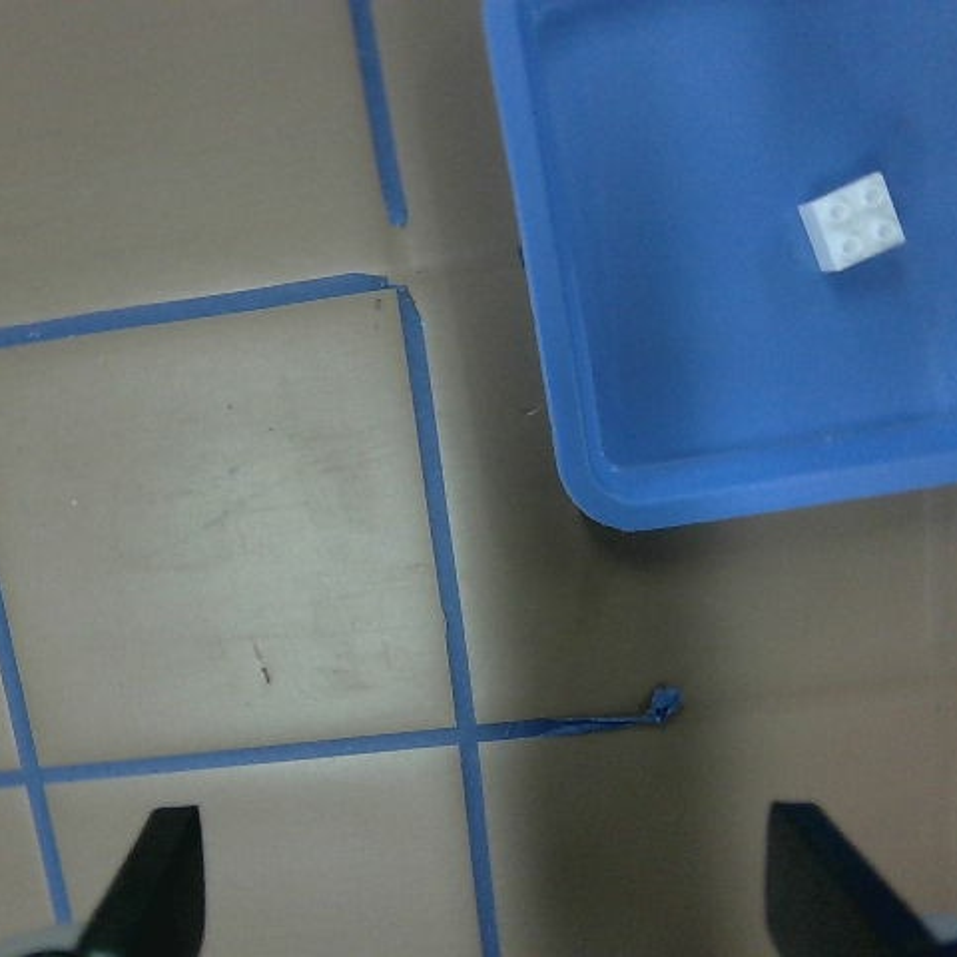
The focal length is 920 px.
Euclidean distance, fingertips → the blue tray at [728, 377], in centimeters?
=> 33.3 centimeters
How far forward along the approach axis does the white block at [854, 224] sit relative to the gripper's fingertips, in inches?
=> 10.6 inches
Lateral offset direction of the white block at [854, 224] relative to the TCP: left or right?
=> right
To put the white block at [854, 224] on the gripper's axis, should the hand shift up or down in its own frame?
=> up
